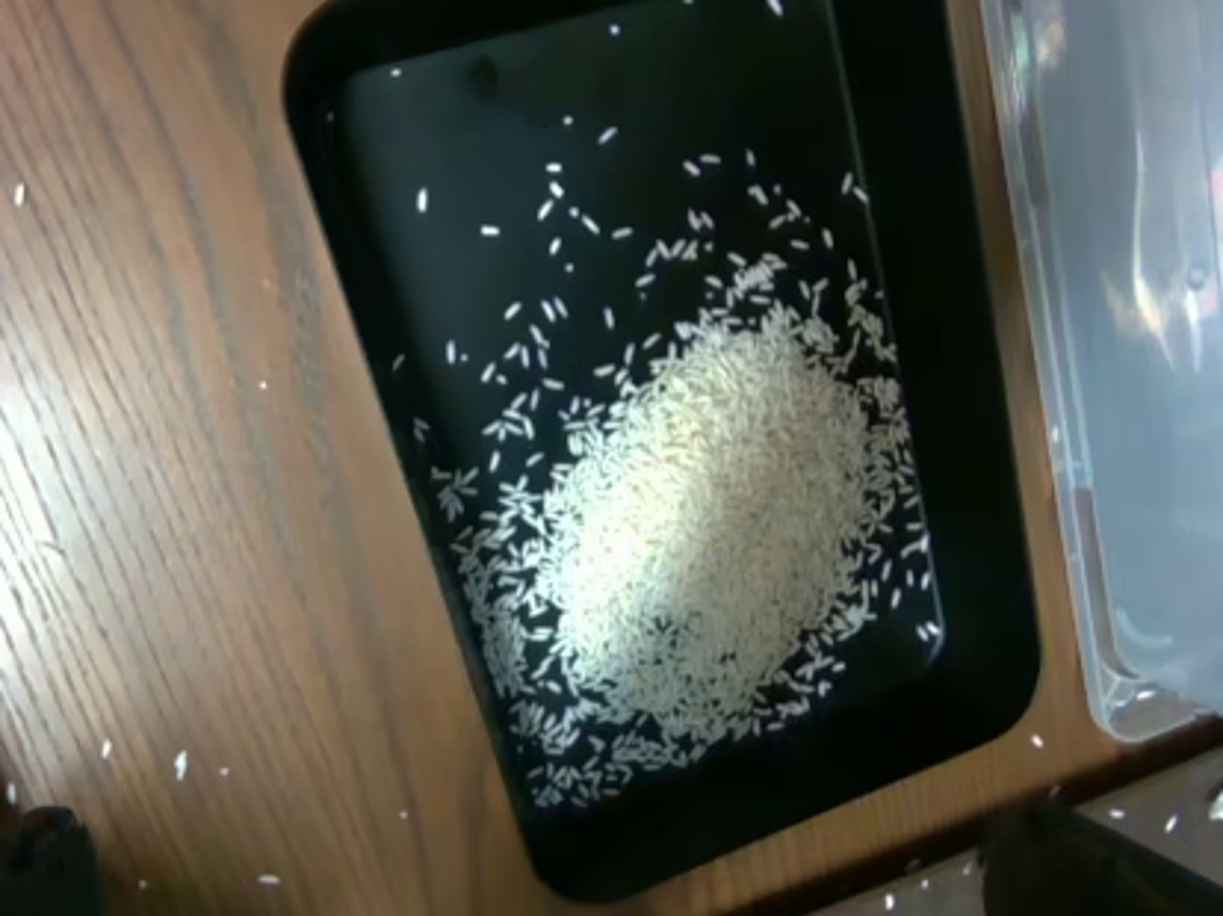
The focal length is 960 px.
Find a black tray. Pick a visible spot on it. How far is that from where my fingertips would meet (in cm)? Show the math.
Where the fingertips would meet: at (524, 856), depth ~ 9.5 cm
Black tray: at (444, 72), depth ~ 27.8 cm
Ahead = object depth - fingertip depth = 27.8 - 9.5 = 18.3 cm
Right of the fingertips ~ -2.5 cm
Down from the fingertips ~ -16.3 cm
Distance = sqrt(ahead**2 + right**2 + down**2) = sqrt(18.3**2 + (-2.5)**2 + (-16.3)**2) = 24.6 cm
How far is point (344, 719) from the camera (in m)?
0.315
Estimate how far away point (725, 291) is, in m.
0.310
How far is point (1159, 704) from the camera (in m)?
0.389
